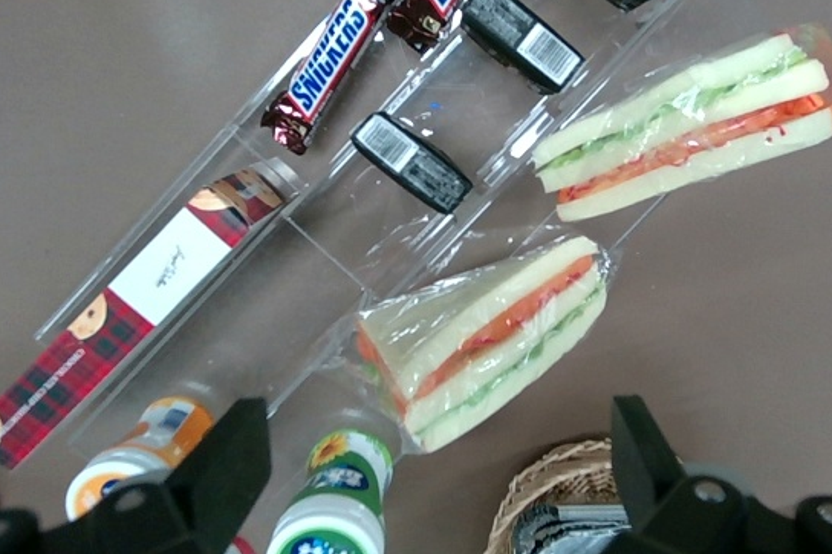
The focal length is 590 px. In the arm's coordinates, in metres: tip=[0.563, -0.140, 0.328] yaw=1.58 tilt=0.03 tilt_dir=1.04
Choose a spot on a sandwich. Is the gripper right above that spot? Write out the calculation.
Sandwich: pixel (453, 348)
Spot straight below the gripper: (463, 207)
Error right in the image ≈ -0.001 m
Error up in the image ≈ -0.025 m
Image right, in the arm's axes = (cos(yaw), sin(yaw)) = (cos(1.58), sin(1.58)) = (-0.009, 1.000)
Image up, in the arm's axes = (-sin(yaw), cos(yaw)) = (-1.000, -0.009)
Move = error right × image right + error up × image up = -0.001 × (-0.009, 1.000) + (-0.025) × (-1.000, -0.009) = (0.025, -0.001) m
Goal = tip + move = (0.563, -0.140) + (0.025, -0.001) = (0.588, -0.141) m
Length of the move = √(0.025² + (-0.001)²) = 0.025 m
Lined up (within 0.02 m)? 0.025 ≥ 0.02, so no
